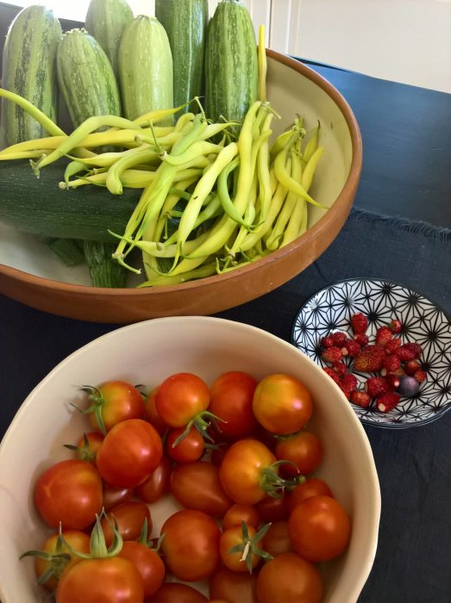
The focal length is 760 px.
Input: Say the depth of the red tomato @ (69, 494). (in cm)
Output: 47.2 centimeters or so.
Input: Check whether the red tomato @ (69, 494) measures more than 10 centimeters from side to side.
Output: no
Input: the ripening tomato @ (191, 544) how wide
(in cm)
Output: Somewhere near 4.4 centimeters.
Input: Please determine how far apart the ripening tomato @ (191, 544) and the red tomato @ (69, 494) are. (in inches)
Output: That's roughly 3.2 inches.
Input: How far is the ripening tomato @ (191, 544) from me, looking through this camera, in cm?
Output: That's 46.8 centimeters.
